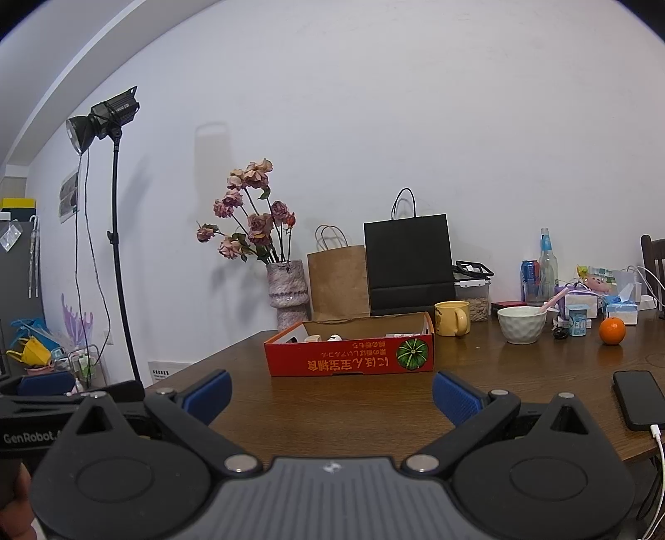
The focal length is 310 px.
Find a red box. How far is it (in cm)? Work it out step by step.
Location: (365, 351)
Endpoints: (266, 354), (432, 341)
Size in pixels = sqrt((432 - 266)^2 + (354 - 341)^2) = 167 px
Real size ≈ 32.5 cm
Distance = focal length * real size / size in pixels = 310 * 32.5 / 167 = 60.3 cm
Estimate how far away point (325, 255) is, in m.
1.029
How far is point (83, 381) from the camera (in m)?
1.377
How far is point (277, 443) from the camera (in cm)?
36.1
